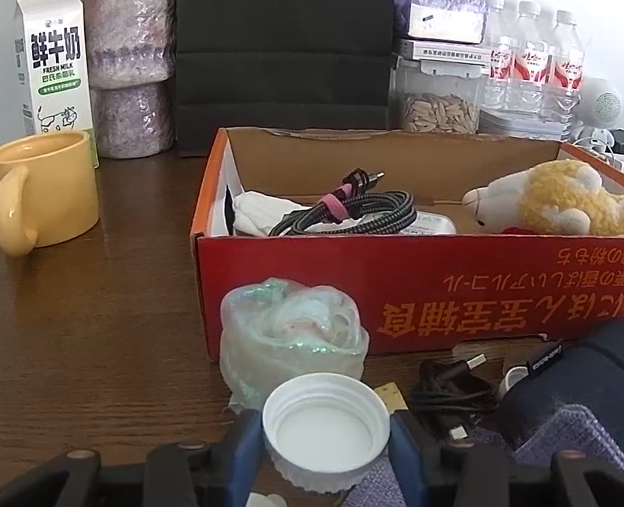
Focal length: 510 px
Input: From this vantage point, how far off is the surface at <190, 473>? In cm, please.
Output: 9 cm
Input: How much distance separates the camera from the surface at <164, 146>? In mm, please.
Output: 623 mm
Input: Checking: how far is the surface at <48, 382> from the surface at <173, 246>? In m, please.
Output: 0.17 m
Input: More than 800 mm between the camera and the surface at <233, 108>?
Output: No
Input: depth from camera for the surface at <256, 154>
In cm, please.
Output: 43 cm
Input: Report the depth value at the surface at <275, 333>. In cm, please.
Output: 19 cm
